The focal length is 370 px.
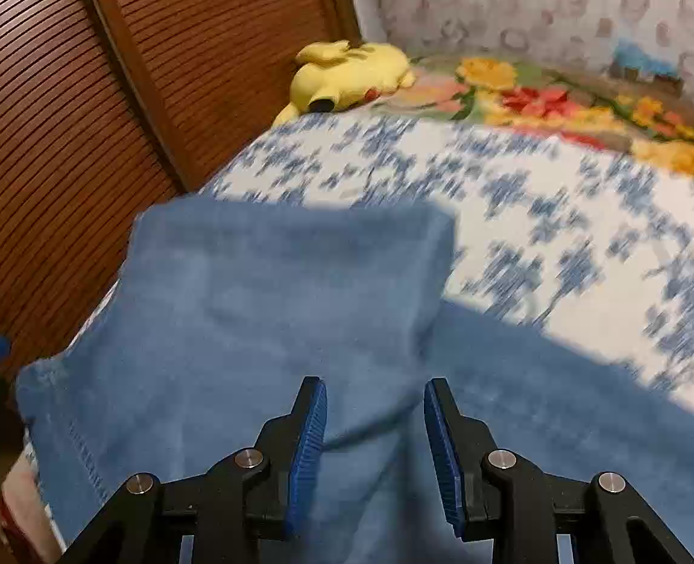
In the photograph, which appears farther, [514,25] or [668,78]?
[514,25]

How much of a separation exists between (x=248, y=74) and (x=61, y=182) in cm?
51.5

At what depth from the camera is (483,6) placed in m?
1.354

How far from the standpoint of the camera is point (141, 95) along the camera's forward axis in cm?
62.3

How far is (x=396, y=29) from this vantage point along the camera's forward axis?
66.16 inches

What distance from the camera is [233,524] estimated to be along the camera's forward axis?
5.9cm

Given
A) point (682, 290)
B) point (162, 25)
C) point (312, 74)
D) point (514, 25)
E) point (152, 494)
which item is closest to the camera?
point (152, 494)

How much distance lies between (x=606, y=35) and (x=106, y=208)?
194.7 centimetres

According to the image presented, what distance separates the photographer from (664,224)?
0.732 ft

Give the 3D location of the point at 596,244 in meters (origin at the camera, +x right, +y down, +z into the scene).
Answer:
(0.185, -0.030, 0.238)

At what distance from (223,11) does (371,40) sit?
137.8 centimetres

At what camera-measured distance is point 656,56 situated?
3.332 ft

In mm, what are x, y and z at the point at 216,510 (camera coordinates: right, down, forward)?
(-27, 45, 63)

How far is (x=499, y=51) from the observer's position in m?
1.495

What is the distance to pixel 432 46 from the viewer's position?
1.665 metres

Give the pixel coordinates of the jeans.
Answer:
(257,306)

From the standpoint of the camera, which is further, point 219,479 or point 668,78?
point 668,78

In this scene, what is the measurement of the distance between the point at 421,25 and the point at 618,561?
210.1 cm
